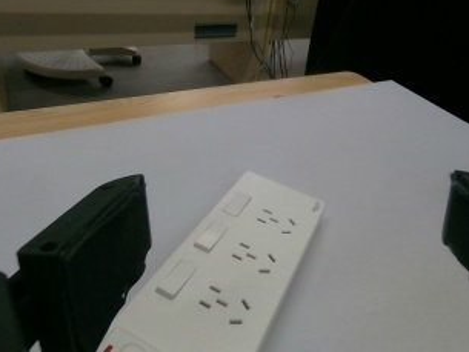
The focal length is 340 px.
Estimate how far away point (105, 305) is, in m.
0.071
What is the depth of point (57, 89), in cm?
171.0
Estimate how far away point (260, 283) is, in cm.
23.7
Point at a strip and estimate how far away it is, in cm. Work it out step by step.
Position in the image: (234, 266)
Edge pixels: (180, 248), (268, 327)
Size in the image = sqrt((268 - 180)^2 + (327 - 248)^2) = 118 px
True size: about 8.5 cm
Distance = focal length * true size / size in the image = 340 * 8.5 / 118 = 24.5 cm
